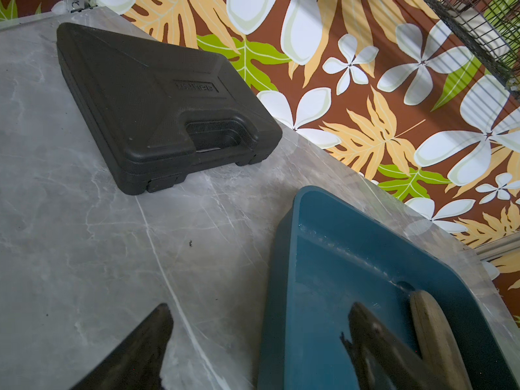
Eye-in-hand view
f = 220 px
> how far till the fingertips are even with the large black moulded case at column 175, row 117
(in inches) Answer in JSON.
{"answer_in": 7.1}
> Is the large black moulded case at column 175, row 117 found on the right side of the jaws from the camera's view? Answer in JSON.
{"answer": false}
